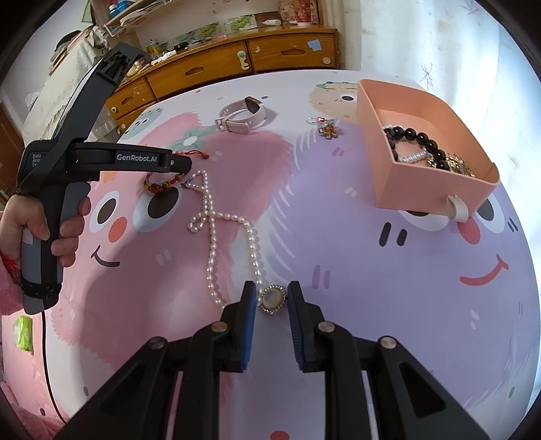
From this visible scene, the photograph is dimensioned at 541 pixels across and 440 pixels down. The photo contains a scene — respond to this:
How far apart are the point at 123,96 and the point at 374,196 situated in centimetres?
118.6

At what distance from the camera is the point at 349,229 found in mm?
148

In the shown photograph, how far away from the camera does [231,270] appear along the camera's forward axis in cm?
14.8

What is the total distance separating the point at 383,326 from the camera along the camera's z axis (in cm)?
11.0

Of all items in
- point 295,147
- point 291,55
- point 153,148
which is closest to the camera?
point 153,148

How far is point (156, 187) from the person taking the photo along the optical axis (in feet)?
0.652

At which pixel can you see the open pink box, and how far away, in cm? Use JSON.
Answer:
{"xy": [436, 193], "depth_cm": 11.9}

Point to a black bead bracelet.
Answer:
(419, 138)

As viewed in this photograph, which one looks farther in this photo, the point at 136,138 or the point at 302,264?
the point at 136,138

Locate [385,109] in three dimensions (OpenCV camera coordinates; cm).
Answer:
(15.9, -17.1, 21.8)

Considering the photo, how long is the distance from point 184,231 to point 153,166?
6.5 cm

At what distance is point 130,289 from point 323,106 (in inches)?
12.36

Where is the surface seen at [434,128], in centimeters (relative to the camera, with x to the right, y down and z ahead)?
(22.5, -14.4, 19.1)

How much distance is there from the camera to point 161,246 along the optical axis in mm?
170

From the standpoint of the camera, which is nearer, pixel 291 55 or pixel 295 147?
pixel 295 147

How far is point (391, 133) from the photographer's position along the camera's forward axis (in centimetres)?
17.5

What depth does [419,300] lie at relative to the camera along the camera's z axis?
4.42 inches

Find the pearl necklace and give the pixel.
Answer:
(213, 239)

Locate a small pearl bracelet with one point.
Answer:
(410, 158)

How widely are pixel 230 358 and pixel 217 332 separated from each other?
0.041 ft

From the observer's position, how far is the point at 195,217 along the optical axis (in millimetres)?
177
